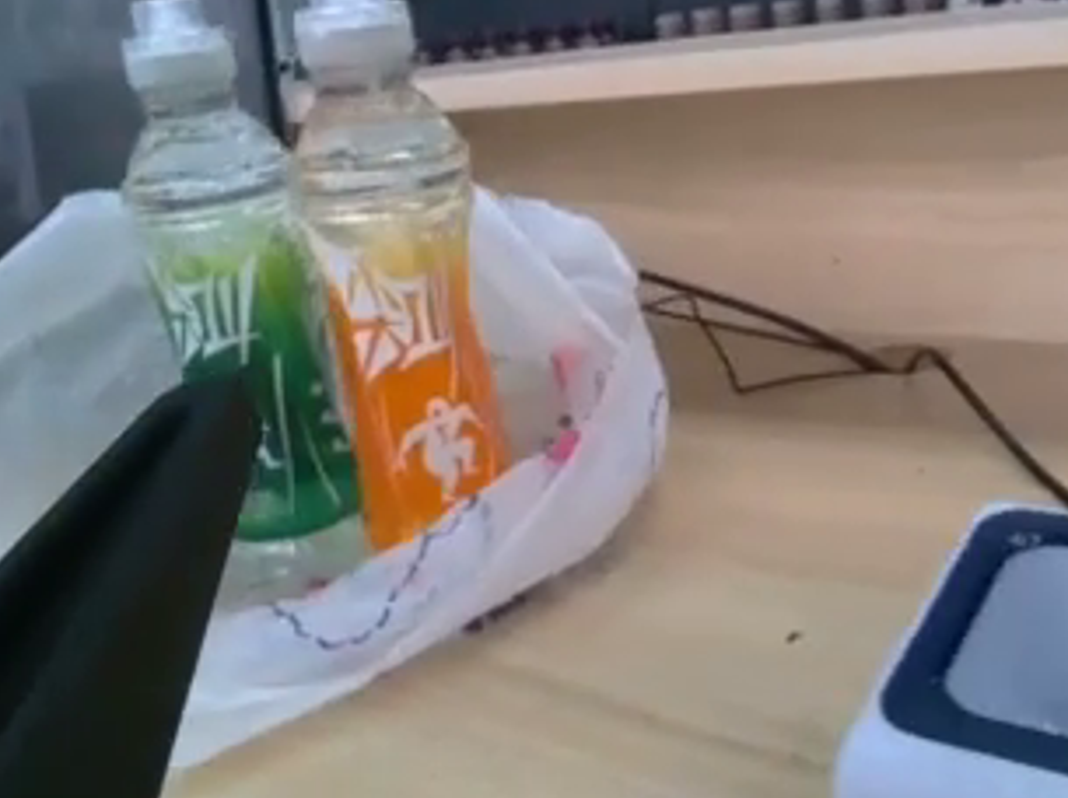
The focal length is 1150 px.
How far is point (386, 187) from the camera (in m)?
0.397
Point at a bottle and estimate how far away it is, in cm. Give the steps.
Pixel: (386, 176)
Edges: (320, 263), (468, 238)
Span in the image = √((468 - 320)² + (263 - 238)²) = 150 px
Actual span ≈ 5.4 cm
Distance = focal length × actual span / span in the image = 1150 × 5.4 / 150 = 41.4 cm
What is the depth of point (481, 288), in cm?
55.0
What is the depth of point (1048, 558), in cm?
29.3
